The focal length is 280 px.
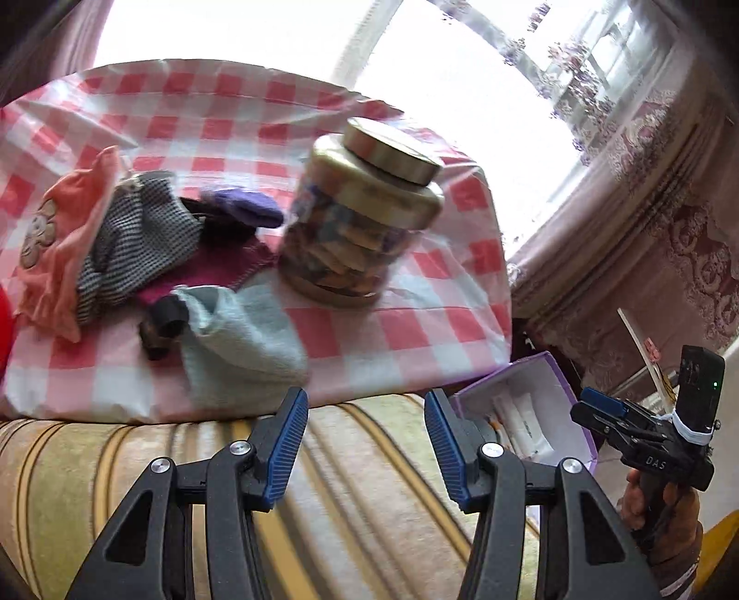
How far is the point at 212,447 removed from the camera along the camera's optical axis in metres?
0.137

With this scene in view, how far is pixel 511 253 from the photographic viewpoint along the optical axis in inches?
45.56

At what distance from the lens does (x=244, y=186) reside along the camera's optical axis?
358mm

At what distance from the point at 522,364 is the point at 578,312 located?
145.4 cm

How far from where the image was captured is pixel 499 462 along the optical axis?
6.8 centimetres

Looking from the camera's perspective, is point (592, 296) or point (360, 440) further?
point (592, 296)

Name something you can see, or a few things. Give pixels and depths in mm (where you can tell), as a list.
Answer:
- orange garment (60, 231)
- maroon cloth (207, 272): 236 mm
- black-and-white checked cloth (133, 245): 174 mm
- light blue cloth (240, 341): 162 mm
- gold lid (391, 152): 191 mm
- striped cushion (324, 498): 121 mm

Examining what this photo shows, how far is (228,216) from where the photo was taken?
0.240 metres

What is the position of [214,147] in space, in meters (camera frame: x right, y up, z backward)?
(-0.266, 0.302, -0.387)

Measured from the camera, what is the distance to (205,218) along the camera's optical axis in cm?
22.6

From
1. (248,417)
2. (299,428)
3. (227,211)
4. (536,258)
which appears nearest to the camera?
(299,428)

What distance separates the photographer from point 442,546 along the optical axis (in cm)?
10.6

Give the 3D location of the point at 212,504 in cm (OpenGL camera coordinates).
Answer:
(-3.7, -4.6, -5.1)

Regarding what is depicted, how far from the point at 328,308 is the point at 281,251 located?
79mm

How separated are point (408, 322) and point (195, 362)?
0.233 m

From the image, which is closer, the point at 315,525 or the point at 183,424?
the point at 315,525

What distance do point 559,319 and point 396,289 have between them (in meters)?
1.660

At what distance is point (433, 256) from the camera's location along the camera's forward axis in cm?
44.2
